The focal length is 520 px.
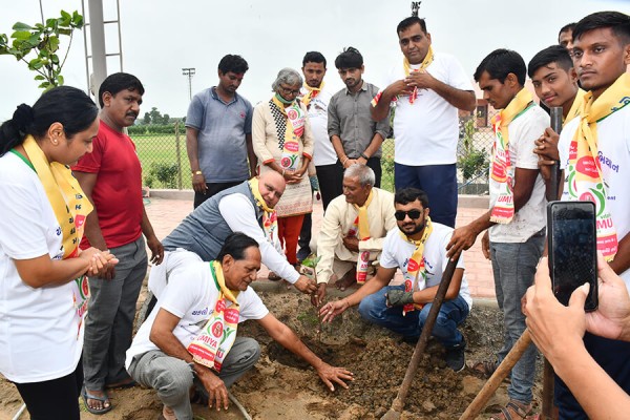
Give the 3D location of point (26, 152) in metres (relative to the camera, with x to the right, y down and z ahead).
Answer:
(-1.11, -0.22, 2.01)

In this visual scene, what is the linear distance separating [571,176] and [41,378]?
228 cm

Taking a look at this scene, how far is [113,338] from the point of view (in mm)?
3547

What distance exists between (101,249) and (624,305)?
8.46ft

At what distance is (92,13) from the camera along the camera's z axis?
6.62 meters

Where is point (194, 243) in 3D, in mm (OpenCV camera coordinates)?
(-859, 236, 3748)

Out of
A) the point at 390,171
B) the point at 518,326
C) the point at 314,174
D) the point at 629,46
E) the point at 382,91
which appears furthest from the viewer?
the point at 390,171

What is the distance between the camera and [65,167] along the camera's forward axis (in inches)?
87.5

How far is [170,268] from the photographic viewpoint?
3566mm

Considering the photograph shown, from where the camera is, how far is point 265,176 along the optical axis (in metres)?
3.78

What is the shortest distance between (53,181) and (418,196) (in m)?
2.29

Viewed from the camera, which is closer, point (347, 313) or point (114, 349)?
point (114, 349)

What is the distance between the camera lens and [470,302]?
3.79 meters

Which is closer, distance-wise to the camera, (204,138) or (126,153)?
(126,153)

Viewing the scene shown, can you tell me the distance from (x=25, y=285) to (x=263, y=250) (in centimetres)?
181

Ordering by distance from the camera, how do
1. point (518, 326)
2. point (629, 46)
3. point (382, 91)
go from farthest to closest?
point (382, 91), point (518, 326), point (629, 46)

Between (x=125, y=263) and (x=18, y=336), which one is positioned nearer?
(x=18, y=336)

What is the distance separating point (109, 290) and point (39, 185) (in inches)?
55.5

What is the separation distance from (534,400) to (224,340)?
2.03 meters

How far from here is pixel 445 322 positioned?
3.59 m

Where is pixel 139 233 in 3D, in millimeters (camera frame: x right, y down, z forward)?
(-1151, 155, 3434)

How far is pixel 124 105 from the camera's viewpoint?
322 centimetres

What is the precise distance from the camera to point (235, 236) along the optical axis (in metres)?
3.15
